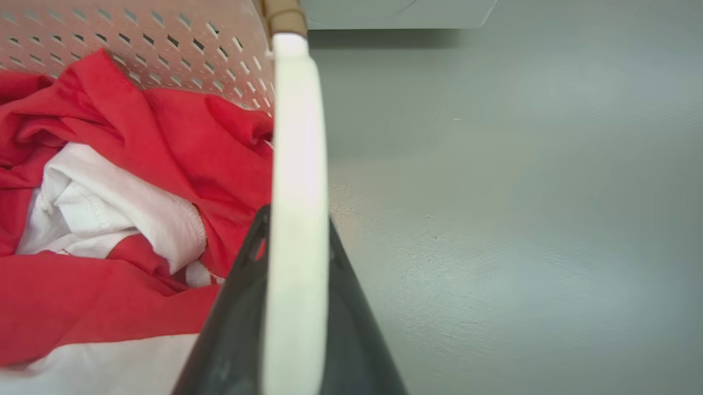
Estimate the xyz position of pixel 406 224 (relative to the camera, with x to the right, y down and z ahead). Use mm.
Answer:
(34, 17, 236)

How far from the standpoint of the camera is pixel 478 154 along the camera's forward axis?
0.246 m

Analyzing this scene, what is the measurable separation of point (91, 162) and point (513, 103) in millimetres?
249

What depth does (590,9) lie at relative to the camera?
264mm

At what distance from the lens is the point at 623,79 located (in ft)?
0.834

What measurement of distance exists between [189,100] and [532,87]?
216 mm

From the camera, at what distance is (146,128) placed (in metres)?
0.154

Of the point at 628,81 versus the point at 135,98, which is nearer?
the point at 135,98

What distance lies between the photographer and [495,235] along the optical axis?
0.235 m

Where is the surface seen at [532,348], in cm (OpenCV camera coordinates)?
(10.3, 8.7, 21.8)

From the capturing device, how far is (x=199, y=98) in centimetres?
16.5

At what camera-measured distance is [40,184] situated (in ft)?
0.522

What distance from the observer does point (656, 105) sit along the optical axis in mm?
249

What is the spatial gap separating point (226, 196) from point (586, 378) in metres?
0.221

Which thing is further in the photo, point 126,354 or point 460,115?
point 460,115

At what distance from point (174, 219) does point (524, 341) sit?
0.203 meters

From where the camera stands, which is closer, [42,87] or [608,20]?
[42,87]

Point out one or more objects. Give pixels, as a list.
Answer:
- handle (294, 134)
